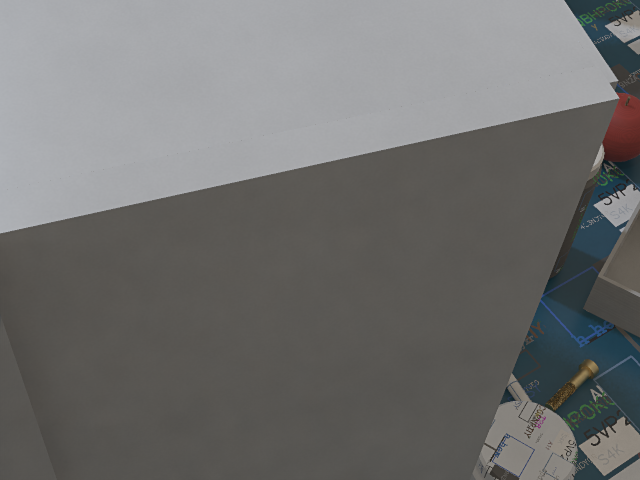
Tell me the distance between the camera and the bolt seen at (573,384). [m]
0.893m
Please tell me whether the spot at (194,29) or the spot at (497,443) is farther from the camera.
The spot at (497,443)
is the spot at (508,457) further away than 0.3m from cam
Yes
